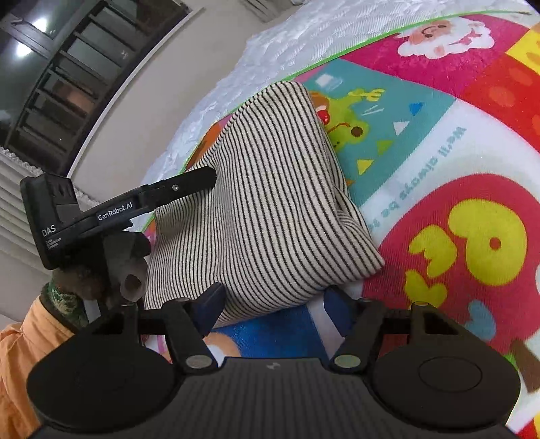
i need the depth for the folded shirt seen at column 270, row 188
roughly 14.1 centimeters
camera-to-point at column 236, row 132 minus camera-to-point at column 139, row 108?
roughly -99.3 centimeters
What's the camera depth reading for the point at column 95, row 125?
roughly 105.4 centimeters
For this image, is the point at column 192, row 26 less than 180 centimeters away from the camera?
yes
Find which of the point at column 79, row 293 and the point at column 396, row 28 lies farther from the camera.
the point at column 396, row 28
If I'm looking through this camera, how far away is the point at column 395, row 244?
roughly 13.8 centimeters
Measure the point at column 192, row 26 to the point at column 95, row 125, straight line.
roughly 78.2 centimeters
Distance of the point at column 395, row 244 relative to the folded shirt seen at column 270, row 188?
roughly 8.1 centimeters
